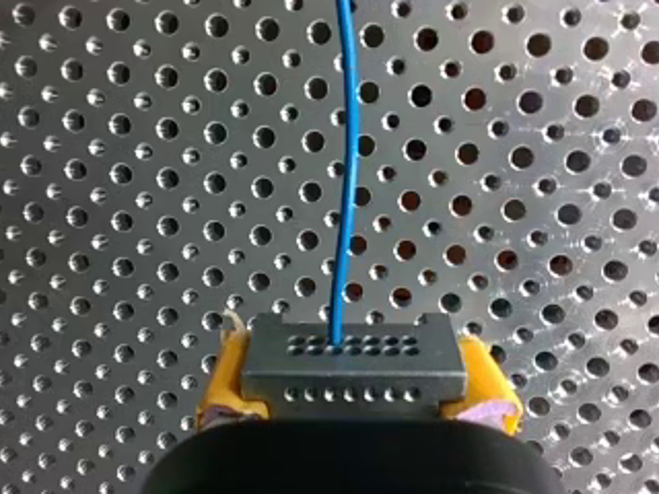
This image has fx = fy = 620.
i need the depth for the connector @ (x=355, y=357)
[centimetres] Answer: 11 centimeters
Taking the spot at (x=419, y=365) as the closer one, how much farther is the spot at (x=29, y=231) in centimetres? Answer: 16 centimeters
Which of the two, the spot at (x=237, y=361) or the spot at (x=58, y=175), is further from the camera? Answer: The spot at (x=58, y=175)
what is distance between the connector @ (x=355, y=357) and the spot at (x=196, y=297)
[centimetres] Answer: 17 centimeters
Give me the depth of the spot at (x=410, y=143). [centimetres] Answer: 25 centimeters
